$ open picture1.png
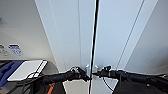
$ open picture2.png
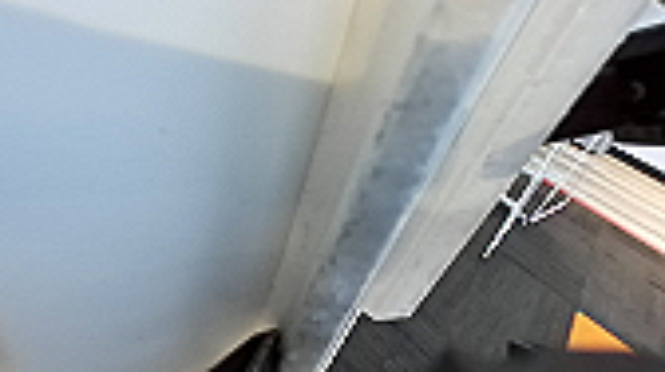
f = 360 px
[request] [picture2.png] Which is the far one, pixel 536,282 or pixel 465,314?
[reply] Pixel 536,282.
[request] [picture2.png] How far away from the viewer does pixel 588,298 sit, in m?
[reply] 1.60 metres.
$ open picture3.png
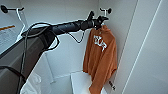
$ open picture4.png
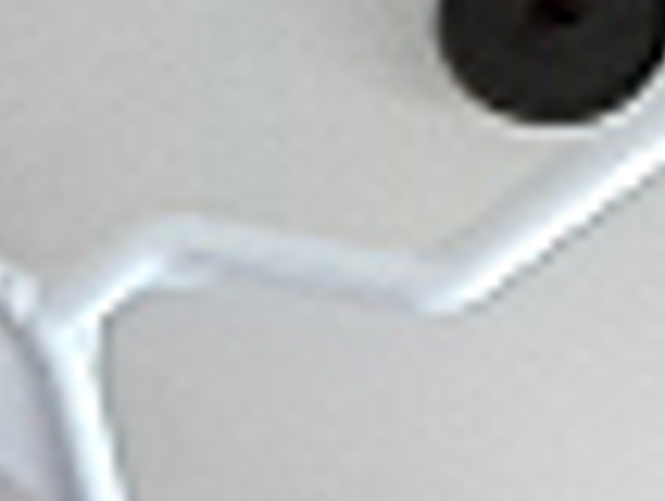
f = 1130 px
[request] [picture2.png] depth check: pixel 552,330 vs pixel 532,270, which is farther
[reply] Pixel 532,270.
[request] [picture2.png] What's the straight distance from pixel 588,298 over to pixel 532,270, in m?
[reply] 0.26 metres.
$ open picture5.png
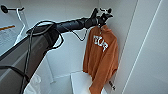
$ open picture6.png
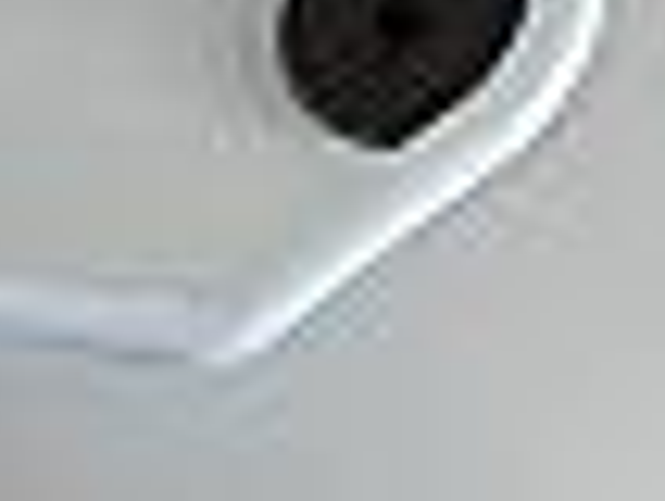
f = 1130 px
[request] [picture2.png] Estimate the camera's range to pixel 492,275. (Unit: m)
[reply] 1.54 metres.
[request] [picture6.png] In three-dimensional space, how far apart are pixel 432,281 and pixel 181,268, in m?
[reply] 0.05 metres.
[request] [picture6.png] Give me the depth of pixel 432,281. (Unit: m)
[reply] 0.23 metres.
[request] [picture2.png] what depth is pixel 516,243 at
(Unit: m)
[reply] 1.75 metres.
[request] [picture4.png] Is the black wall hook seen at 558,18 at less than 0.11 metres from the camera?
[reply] No.
